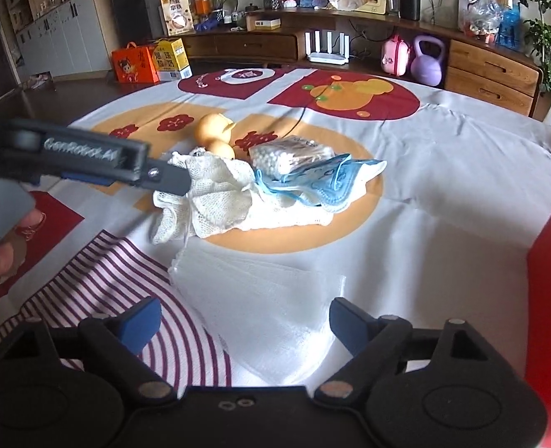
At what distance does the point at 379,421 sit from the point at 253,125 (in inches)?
15.31

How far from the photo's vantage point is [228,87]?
0.508 meters

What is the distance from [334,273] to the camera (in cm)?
21.9

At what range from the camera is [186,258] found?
0.764 feet

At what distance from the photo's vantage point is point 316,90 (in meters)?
0.476

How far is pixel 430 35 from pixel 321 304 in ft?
5.418

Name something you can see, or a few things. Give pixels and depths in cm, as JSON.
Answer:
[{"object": "cloth", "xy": [220, 199], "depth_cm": 24.2}, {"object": "flat white gauze sheet", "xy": [262, 298], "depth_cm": 20.5}]

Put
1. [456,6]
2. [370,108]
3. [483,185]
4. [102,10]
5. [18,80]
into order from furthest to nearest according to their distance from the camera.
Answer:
1. [18,80]
2. [102,10]
3. [456,6]
4. [370,108]
5. [483,185]

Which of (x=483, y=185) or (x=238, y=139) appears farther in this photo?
(x=238, y=139)

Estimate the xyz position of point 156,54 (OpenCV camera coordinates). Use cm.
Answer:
(-84.2, -125.0, 189.7)

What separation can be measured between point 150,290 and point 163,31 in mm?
2405

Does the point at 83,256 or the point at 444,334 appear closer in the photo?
the point at 444,334

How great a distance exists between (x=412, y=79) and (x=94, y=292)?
5.592 feet

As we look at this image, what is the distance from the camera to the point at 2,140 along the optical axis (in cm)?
9.5

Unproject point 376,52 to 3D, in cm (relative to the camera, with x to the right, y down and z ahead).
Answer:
(64.2, -104.2, 161.8)

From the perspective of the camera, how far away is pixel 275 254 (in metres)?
0.236

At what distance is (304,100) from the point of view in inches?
17.52

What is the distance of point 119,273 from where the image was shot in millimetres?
226
